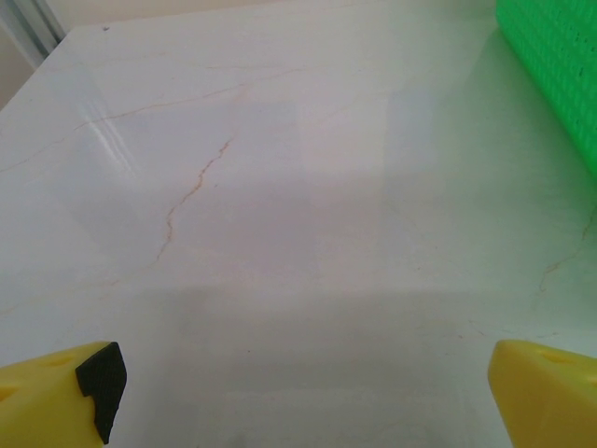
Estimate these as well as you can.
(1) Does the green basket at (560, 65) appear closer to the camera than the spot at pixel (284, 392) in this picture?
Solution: no
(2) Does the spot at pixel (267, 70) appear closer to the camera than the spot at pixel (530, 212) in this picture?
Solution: no
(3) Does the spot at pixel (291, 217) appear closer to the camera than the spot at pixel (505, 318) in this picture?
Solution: no
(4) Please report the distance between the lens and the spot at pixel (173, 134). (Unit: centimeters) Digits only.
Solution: 25.6
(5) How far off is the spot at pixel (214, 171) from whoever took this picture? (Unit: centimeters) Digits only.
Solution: 22.7
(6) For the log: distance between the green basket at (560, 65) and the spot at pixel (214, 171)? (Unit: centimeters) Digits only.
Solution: 20.6
